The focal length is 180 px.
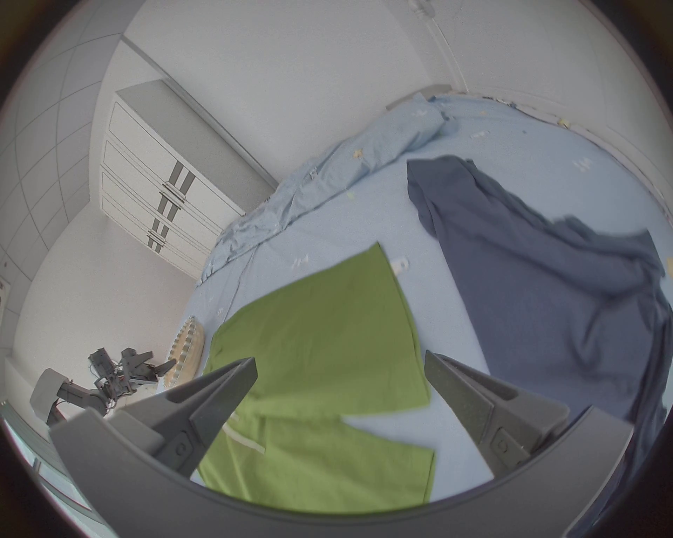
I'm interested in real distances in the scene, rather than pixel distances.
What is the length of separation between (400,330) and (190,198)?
1.635 meters

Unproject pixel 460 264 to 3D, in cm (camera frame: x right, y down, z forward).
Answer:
(15.2, -0.5, 19.4)

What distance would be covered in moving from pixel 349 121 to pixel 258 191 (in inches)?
36.38

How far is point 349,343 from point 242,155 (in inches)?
69.61

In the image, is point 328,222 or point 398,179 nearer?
point 398,179

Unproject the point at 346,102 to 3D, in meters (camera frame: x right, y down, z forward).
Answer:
(0.078, -1.197, 1.016)

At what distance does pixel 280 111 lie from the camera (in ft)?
3.533

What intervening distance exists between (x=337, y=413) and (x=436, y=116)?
25.74 inches

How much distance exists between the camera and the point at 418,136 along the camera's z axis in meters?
0.383

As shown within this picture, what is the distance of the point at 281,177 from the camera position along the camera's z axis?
152.7 cm

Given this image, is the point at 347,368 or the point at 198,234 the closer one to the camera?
the point at 347,368

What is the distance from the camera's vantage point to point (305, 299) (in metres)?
0.318

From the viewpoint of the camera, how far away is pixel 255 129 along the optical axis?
3.853 feet

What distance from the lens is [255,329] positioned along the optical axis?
0.339 metres

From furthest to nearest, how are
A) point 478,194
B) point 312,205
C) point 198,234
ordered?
point 198,234 → point 312,205 → point 478,194

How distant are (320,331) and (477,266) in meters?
0.225

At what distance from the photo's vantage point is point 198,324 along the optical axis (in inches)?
19.52

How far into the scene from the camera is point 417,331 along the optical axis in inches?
7.47

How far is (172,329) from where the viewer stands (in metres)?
2.320

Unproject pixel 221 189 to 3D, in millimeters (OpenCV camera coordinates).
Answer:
(-816, -572, 1105)

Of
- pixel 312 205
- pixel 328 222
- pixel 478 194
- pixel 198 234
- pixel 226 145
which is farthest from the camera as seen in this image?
pixel 198 234

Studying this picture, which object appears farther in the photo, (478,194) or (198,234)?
(198,234)

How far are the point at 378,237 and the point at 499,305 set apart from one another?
215mm
